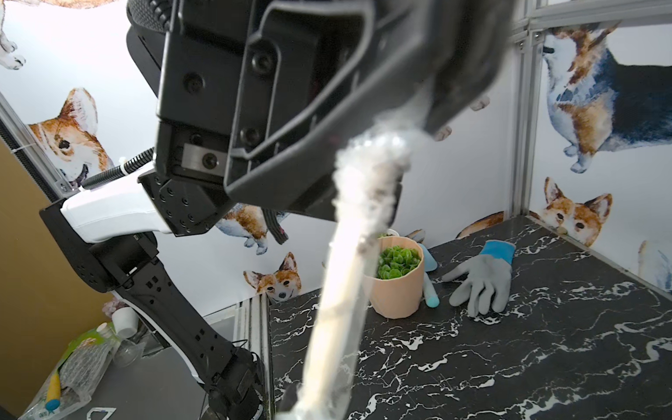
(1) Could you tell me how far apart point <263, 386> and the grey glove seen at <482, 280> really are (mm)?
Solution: That's roughly 496 mm.
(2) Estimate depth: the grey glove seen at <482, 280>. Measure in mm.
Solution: Roughly 643 mm.
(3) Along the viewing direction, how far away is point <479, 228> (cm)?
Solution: It's about 88.6 cm away.
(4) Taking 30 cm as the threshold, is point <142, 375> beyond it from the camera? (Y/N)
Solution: Y
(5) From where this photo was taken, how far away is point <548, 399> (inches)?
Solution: Looks like 18.0 in.
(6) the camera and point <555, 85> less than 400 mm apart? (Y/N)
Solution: N
